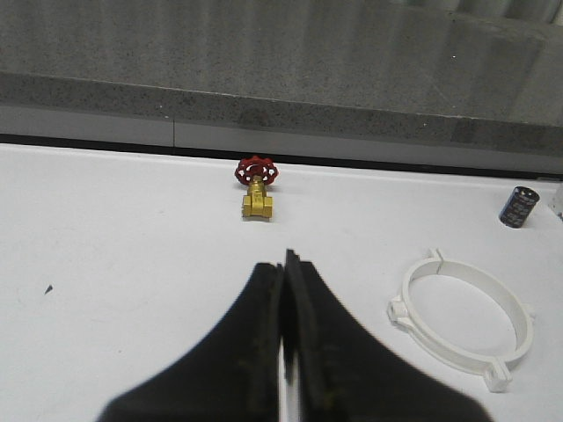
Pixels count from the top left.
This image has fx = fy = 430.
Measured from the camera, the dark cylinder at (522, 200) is 521 millimetres away.
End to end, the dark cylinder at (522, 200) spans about 51 millimetres.
